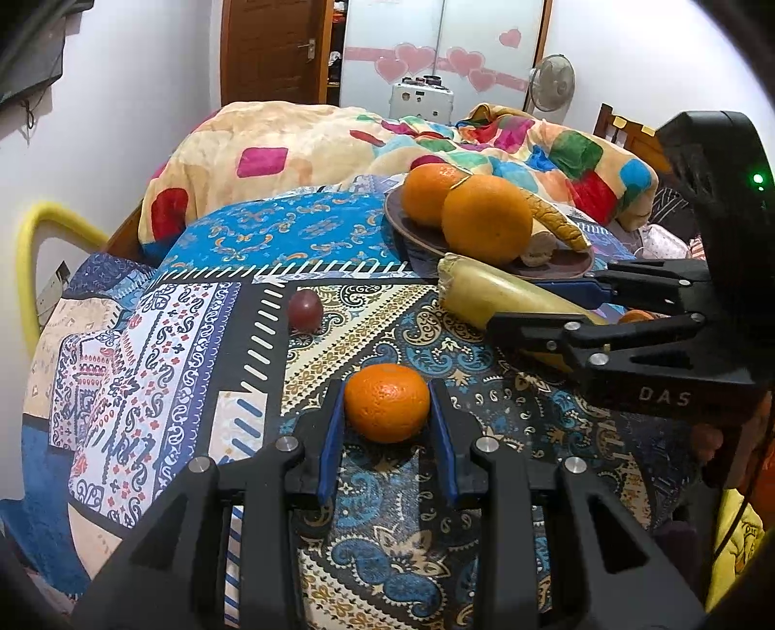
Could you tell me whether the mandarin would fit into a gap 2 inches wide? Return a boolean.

true

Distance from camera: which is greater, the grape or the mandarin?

Depth comparison of the grape and the mandarin: the farther is the grape.

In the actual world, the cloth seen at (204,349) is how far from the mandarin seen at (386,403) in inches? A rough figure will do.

The estimated distance from the mandarin to the cloth is 4 inches.

